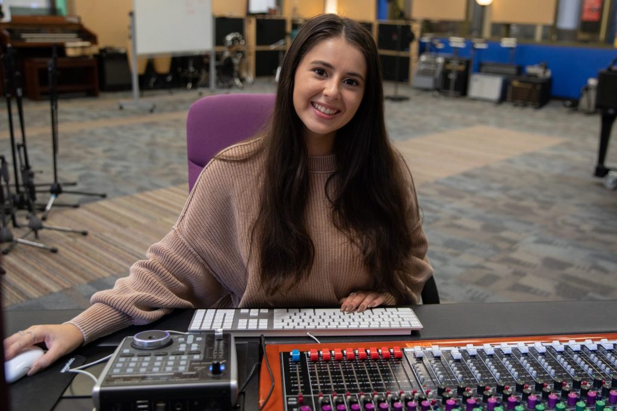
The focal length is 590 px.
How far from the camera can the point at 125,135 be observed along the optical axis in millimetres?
5680

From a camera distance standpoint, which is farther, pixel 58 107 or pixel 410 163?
pixel 58 107

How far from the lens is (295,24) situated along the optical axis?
10.6 metres

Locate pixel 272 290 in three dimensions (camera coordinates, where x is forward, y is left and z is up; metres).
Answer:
(1.19, 0.07, -0.17)

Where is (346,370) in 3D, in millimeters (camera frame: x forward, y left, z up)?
(879, -57, -247)

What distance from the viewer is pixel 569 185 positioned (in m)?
4.44

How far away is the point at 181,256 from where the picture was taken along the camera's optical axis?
1.15 m

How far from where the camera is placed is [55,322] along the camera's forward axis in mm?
1030

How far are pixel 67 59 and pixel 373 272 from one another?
7212 mm

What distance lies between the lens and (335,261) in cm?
123

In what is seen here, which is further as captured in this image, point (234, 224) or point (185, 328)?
point (234, 224)

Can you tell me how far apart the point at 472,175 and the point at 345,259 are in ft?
12.0

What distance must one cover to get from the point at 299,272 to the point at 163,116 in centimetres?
586

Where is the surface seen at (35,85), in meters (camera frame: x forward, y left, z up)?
(7.14, 3.30, 1.45)

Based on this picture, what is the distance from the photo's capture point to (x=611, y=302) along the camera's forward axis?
1.19 m

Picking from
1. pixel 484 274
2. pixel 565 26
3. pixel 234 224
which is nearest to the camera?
pixel 234 224

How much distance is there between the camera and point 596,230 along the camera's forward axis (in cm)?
353

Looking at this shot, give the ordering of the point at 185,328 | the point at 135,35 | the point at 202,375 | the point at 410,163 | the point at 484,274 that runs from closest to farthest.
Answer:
the point at 202,375, the point at 185,328, the point at 484,274, the point at 410,163, the point at 135,35

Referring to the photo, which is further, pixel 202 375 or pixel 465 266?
pixel 465 266

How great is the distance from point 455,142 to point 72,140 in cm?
362

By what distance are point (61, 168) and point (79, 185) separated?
19.9 inches

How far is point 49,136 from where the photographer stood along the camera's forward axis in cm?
546

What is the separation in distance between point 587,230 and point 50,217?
3.18 metres
